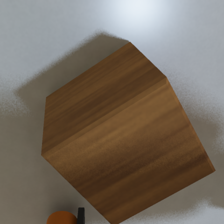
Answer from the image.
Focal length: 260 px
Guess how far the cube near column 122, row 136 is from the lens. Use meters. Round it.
0.05

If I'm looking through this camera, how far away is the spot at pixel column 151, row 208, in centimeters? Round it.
10

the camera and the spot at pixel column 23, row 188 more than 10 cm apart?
No

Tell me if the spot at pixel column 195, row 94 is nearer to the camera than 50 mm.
No

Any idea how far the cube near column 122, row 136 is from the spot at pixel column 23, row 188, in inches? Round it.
2

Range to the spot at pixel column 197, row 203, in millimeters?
99

